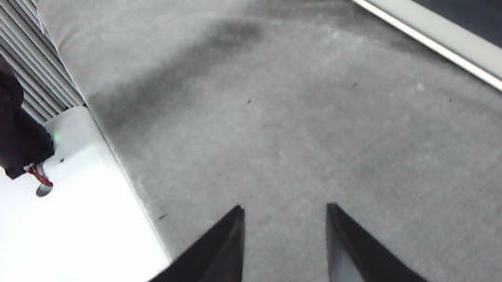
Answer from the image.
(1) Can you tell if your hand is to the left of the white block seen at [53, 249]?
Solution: No
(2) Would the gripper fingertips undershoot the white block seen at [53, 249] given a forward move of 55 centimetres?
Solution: No
